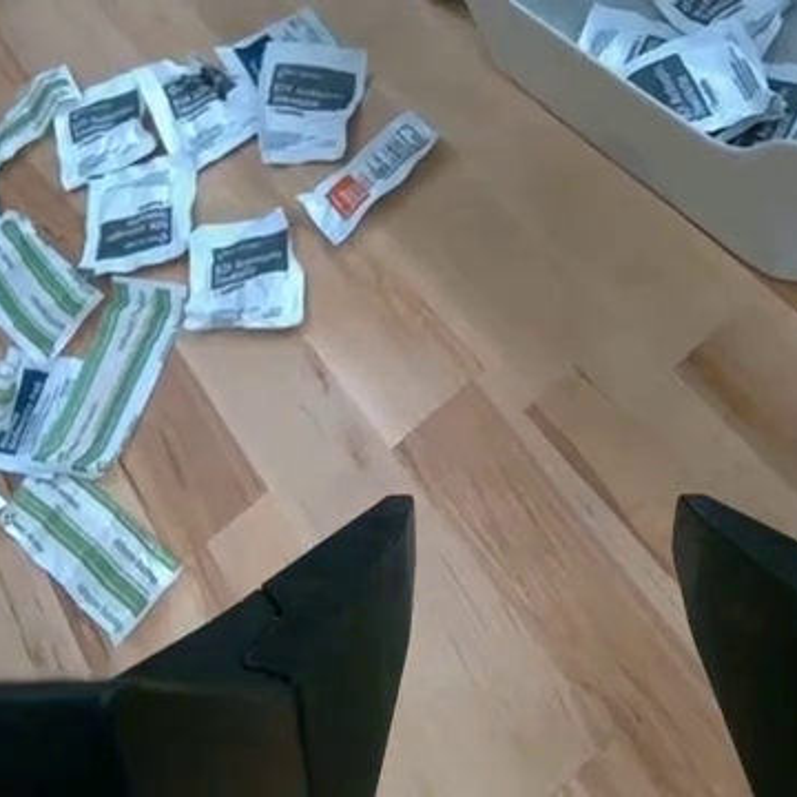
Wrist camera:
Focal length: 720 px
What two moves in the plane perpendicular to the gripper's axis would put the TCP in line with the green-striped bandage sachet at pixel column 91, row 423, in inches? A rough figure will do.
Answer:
The gripper should go 7 inches left and 2 inches down.
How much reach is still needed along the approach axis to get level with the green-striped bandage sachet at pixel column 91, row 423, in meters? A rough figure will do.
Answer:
Approximately 0.17 meters.
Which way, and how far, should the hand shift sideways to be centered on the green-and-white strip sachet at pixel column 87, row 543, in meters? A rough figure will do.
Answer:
My estimate is 0.16 meters left.
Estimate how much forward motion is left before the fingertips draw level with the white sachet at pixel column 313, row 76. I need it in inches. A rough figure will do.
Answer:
Roughly 10 inches ahead of the tips.
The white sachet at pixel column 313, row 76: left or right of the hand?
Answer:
Looks like left.
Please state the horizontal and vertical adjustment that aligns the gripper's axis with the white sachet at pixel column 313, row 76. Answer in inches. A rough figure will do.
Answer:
To line the gripper up with the white sachet at pixel column 313, row 76 in its own frame, it should move 3 inches left and 3 inches up.
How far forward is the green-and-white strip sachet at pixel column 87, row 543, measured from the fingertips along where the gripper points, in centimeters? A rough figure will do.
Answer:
Looks like 14 centimeters.
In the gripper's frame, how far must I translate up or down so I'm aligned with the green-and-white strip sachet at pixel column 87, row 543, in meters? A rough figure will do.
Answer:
Move the gripper 0.09 meters down.
